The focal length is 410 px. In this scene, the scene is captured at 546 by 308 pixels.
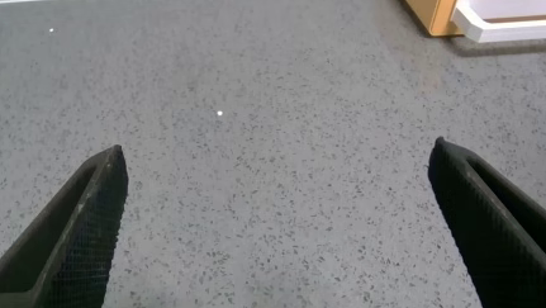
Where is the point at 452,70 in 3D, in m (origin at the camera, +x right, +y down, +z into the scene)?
(0.198, -0.092, 0.470)

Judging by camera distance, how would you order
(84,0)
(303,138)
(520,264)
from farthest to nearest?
1. (84,0)
2. (303,138)
3. (520,264)

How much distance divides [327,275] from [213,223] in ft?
0.311

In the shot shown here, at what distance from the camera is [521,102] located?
0.429m

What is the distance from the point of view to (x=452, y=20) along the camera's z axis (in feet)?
1.626

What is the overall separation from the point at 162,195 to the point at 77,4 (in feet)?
1.418

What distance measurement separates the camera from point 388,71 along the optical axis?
46.9 centimetres

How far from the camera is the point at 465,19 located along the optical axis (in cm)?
47.0

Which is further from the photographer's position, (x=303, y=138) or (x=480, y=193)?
(x=303, y=138)

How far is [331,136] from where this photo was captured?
0.389 m

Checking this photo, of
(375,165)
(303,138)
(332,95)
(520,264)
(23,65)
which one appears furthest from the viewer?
(23,65)

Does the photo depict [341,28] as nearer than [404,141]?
No

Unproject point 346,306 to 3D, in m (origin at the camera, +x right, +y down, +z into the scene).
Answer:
(0.048, 0.100, 0.268)

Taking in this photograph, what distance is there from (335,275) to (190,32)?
15.21 inches

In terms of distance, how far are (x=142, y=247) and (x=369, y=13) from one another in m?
0.443

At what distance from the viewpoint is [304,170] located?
0.357m

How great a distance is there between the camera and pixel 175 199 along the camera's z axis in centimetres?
33.2

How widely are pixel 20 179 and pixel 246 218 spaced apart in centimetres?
20.7

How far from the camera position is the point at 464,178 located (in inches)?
4.04

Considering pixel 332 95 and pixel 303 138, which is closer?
pixel 303 138

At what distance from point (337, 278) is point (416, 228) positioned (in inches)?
3.01

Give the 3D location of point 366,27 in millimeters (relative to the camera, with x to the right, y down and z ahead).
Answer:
(120, -163, 544)

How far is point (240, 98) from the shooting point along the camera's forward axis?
434 millimetres
